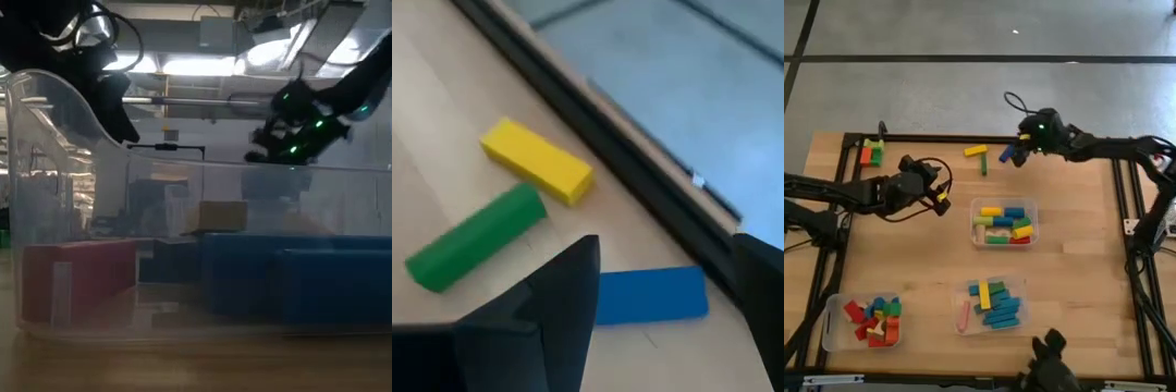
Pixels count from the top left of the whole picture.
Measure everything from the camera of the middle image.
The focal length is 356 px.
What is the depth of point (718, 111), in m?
1.432
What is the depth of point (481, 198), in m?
0.232
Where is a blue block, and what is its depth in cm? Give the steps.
Pixel: (648, 296)
Edge pixels: (649, 270), (653, 321)
Size in the image = √((653 − 649)² + (321 − 270)²) = 51 px
Physical size ≈ 2.6 cm
Depth = focal length × physical size / size in the image = 356 × 2.6 / 51 = 18.1 cm
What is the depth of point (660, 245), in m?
0.215
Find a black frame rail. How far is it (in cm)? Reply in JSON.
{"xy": [643, 173], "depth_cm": 22.6}
